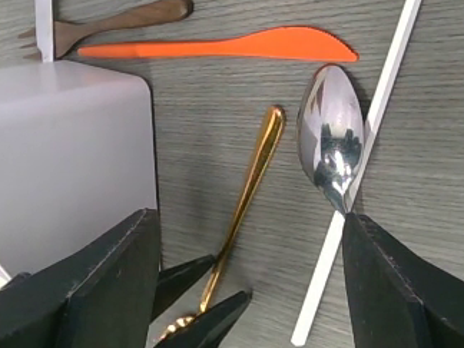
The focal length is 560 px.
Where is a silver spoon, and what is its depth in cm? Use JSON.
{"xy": [331, 123], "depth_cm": 23.4}
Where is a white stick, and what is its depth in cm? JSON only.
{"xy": [404, 30], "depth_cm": 20.9}
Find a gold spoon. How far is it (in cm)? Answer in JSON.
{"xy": [274, 123], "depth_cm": 26.2}
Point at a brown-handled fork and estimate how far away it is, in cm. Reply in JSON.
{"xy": [165, 10], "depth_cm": 28.5}
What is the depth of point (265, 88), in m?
0.26
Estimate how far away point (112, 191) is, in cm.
30.8
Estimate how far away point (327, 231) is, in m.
0.26
